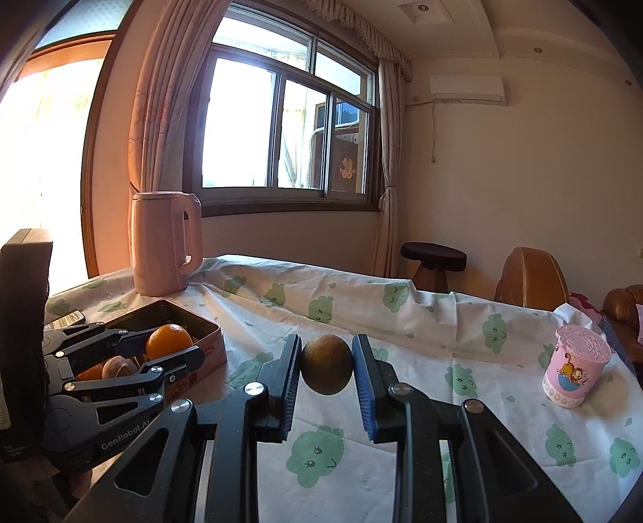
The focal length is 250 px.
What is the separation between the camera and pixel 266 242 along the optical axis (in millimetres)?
1506

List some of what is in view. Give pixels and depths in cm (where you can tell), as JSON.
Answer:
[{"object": "tin", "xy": [209, 346], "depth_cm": 25.4}, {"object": "kettle", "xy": [165, 241], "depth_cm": 42.4}, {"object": "orange", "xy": [169, 341], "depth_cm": 14.9}, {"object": "pink cup", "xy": [576, 367]}]

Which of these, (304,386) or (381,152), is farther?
(381,152)

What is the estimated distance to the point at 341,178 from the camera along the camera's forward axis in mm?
2040

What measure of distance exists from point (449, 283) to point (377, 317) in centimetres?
223.2

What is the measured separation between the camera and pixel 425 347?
328mm

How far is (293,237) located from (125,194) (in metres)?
1.108

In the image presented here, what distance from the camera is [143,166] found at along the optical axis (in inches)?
30.08

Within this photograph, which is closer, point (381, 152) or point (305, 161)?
point (305, 161)

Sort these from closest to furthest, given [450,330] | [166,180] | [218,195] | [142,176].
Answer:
[450,330] → [142,176] → [166,180] → [218,195]

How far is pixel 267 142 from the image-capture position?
1.417 meters

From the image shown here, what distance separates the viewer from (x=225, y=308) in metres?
0.404

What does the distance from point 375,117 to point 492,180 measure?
1277 mm

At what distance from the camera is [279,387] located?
81 millimetres

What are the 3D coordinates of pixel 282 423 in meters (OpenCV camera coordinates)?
(-0.013, 0.046, 0.067)

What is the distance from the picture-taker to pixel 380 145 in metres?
2.119

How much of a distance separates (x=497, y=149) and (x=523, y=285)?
5.197 ft

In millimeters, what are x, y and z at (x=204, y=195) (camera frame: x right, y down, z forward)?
(-642, -438, 1166)
